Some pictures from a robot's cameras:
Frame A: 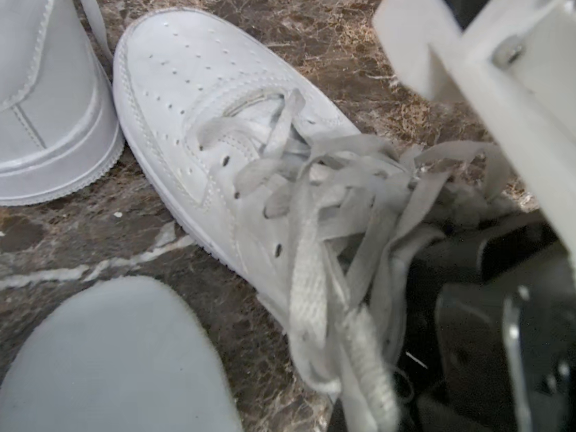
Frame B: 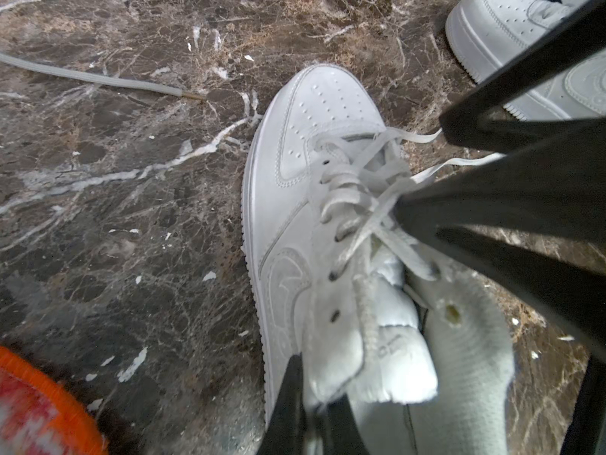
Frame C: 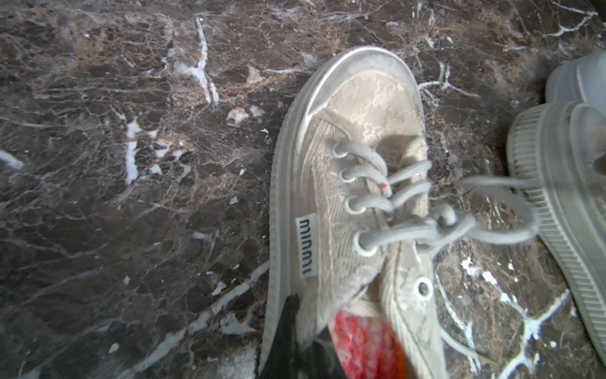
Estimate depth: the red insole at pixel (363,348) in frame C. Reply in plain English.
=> 0.083 meters.
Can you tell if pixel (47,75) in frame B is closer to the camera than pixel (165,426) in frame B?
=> no
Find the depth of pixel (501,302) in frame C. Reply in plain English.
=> Looks like 0.179 meters.
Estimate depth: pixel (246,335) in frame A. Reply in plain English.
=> That's 0.180 meters.
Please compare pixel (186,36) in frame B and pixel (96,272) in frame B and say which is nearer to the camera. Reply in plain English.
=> Pixel (96,272) in frame B is nearer the lens.
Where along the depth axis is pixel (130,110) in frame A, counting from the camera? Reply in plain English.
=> About 0.185 meters from the camera.
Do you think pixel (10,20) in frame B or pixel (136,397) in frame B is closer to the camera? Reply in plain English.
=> Should be pixel (136,397) in frame B.
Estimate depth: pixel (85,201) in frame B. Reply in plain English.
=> Approximately 0.162 meters.
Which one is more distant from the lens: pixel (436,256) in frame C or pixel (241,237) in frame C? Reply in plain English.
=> Pixel (436,256) in frame C.
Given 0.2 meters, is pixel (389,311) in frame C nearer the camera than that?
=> yes
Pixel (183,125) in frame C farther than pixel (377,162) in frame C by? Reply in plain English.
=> Looks like 0.047 meters.
